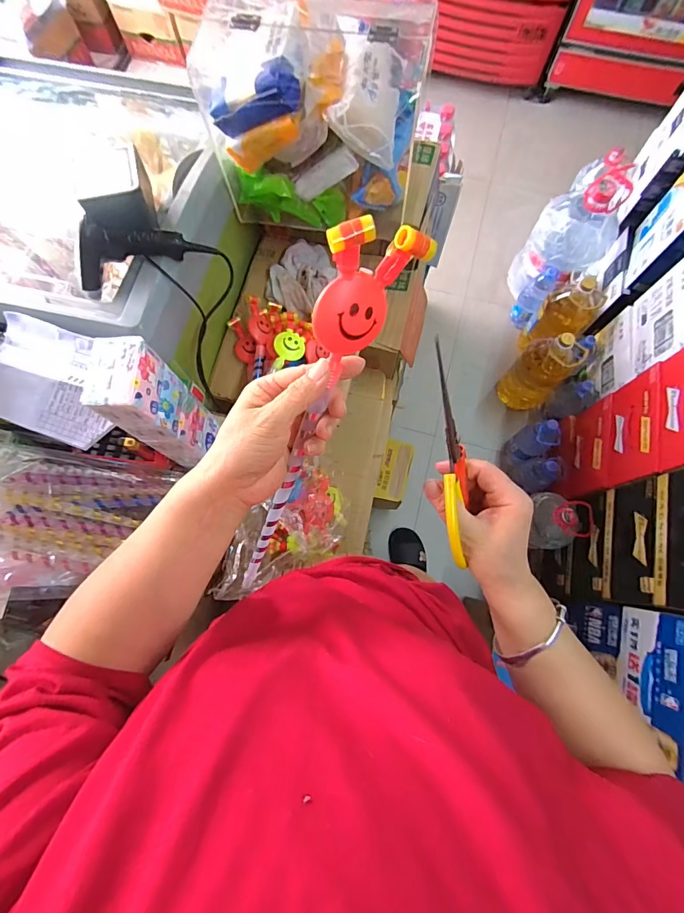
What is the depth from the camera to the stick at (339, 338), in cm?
33.2
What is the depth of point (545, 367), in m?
1.24
